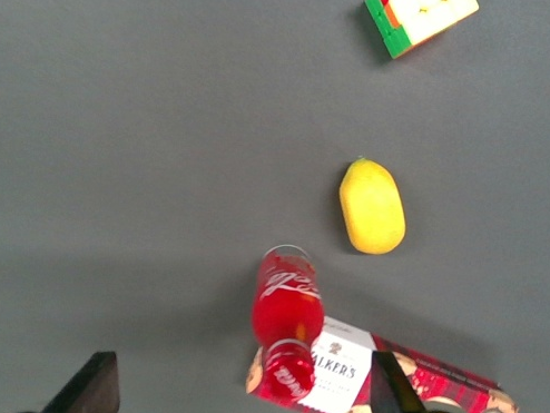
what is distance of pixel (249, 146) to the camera Looks like 38.9 cm.
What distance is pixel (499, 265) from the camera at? Somewhere near 41.1 cm.
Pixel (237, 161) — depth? Looks like 39.1 cm.
